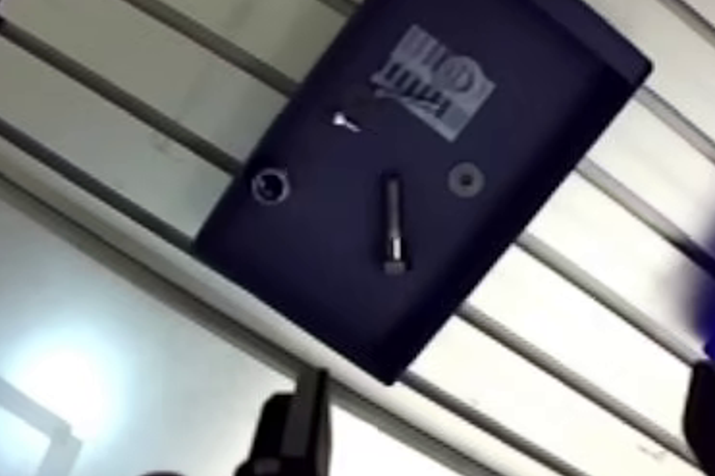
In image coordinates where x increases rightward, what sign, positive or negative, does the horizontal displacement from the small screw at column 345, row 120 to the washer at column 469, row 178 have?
positive

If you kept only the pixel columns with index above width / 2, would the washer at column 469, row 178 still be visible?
yes

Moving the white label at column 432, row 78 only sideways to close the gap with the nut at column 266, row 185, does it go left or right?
left

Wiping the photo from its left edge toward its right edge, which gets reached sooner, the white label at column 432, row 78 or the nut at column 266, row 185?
the nut

